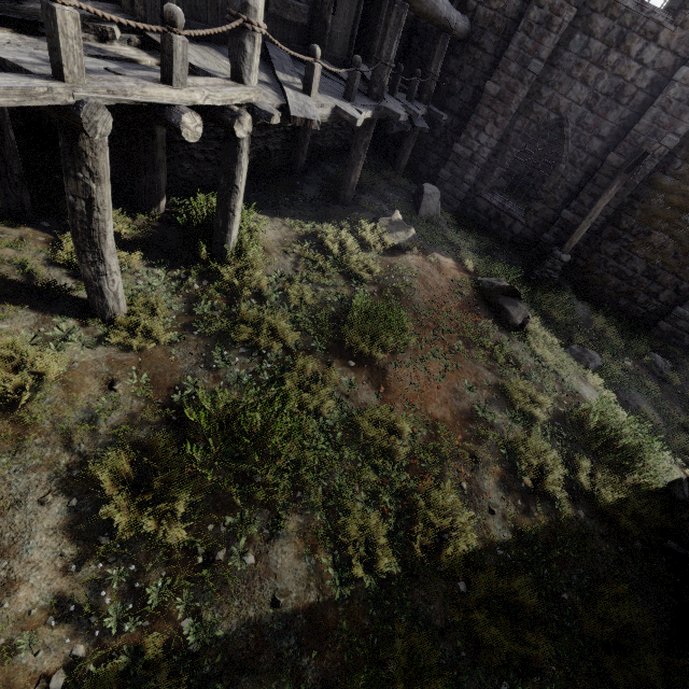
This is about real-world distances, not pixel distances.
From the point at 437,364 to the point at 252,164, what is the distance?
23.2 ft

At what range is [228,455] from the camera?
4.45 metres

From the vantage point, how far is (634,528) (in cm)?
531

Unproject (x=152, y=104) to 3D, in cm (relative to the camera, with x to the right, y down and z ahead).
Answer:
(-211, -263, 379)

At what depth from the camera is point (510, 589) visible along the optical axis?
433cm

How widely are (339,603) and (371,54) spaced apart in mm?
14397

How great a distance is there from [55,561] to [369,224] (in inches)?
334

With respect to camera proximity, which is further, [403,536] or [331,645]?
[403,536]

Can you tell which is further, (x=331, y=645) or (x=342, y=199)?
(x=342, y=199)

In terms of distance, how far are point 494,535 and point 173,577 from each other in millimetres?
4091

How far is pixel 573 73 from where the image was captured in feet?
35.9

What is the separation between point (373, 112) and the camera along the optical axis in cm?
816

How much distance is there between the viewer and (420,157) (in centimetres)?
1416

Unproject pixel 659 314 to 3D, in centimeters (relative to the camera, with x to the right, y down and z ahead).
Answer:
(1194, -112, 1306)

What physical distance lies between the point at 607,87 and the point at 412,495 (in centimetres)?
1381

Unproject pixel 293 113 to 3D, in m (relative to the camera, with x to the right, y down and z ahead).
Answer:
(-0.80, -3.62, 5.40)

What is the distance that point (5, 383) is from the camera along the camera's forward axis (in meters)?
3.94

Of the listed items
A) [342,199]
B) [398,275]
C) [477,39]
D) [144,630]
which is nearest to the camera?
[144,630]

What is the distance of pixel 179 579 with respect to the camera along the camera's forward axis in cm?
358

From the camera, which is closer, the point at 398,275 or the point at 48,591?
the point at 48,591

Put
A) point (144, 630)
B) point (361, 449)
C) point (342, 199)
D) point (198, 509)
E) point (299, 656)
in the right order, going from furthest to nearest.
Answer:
1. point (342, 199)
2. point (361, 449)
3. point (198, 509)
4. point (299, 656)
5. point (144, 630)

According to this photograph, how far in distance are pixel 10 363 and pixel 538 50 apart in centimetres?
1538

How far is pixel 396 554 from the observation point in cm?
439
